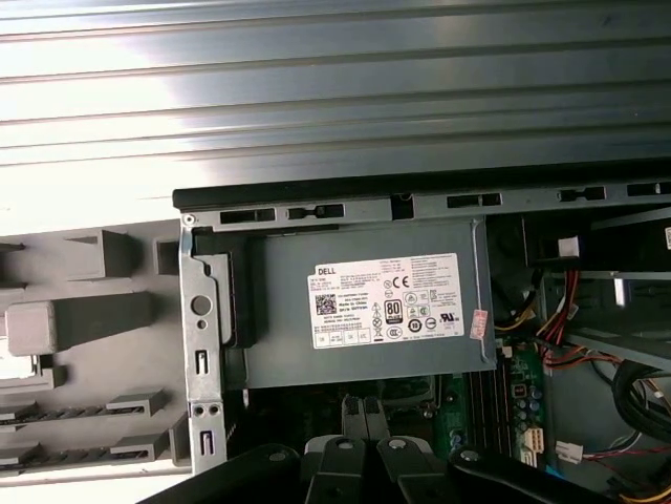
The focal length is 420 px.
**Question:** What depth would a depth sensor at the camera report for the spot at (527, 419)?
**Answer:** 34.5 centimeters

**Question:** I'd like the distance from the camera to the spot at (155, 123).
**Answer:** 37.5 centimeters

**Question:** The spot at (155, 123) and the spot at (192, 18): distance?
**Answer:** 10.3 centimeters

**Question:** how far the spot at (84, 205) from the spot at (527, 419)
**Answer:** 43.0 centimeters

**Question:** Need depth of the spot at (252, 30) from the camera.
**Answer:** 37.8 centimeters

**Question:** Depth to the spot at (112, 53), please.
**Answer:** 37.6 centimeters

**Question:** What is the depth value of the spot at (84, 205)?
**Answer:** 37.2 centimeters

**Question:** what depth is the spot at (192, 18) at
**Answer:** 37.8 centimeters

